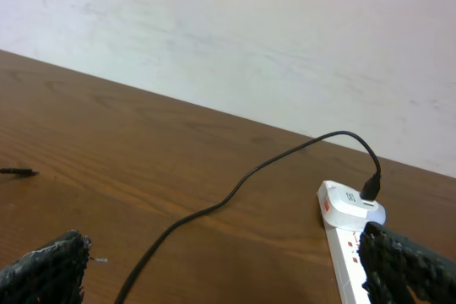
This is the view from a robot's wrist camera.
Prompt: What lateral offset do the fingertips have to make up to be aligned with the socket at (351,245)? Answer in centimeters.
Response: Right by 15.4 centimeters

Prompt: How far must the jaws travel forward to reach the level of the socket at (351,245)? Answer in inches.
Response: 6.6 inches

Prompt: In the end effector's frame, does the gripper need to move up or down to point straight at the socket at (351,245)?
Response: Down

